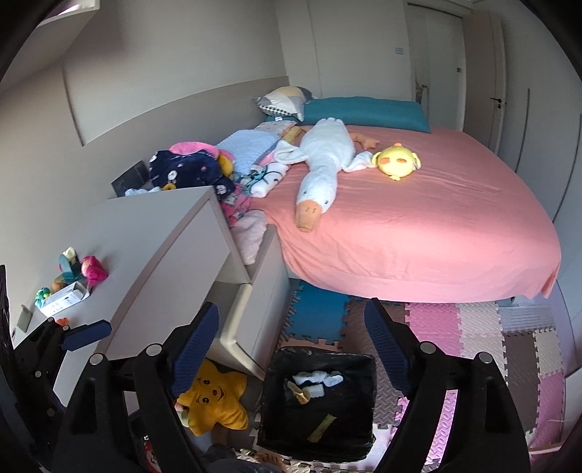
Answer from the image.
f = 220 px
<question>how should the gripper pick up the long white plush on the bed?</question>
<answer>Grip it gently around the middle of its body and lift slowly so the ends don't drag.</answer>
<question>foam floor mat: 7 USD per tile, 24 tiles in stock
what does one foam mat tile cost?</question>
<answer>7 USD</answer>
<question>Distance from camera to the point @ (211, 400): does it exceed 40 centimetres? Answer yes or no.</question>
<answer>yes</answer>
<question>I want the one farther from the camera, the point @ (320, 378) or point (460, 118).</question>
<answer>point (460, 118)</answer>
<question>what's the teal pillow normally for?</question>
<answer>It's for resting your head on while lying in bed.</answer>
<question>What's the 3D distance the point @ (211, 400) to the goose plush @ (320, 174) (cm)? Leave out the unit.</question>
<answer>93.5</answer>
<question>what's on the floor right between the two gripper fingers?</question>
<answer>a black open bin</answer>
